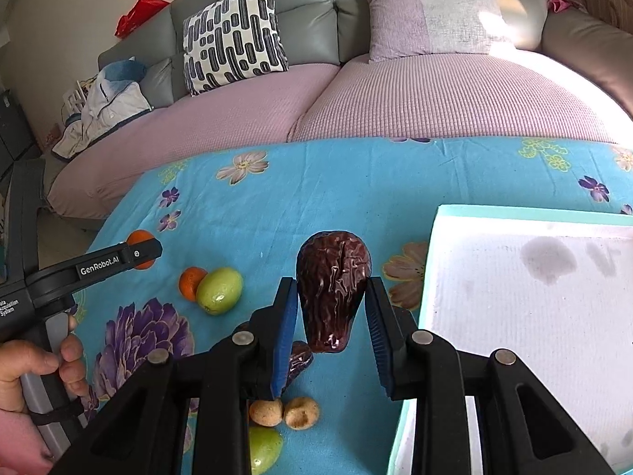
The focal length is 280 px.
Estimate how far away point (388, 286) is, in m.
0.230
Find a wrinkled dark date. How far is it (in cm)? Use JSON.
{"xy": [333, 261], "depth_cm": 11.7}
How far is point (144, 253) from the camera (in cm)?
20.2
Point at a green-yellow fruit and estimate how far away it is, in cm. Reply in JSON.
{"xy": [219, 292], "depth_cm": 23.7}
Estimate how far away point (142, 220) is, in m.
0.385
